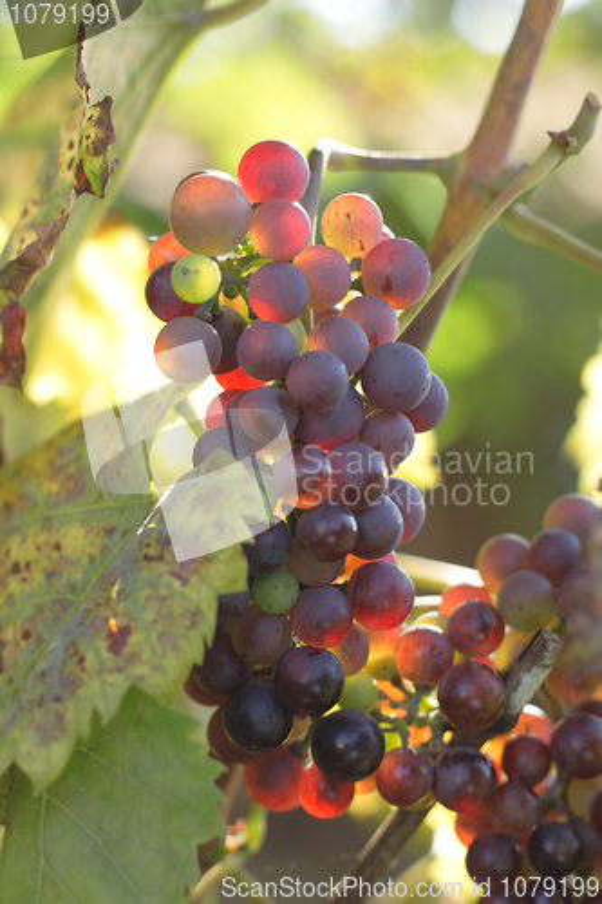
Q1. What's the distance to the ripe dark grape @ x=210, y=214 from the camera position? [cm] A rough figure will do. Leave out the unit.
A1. 20

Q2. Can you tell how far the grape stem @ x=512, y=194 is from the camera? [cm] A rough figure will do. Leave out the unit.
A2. 22

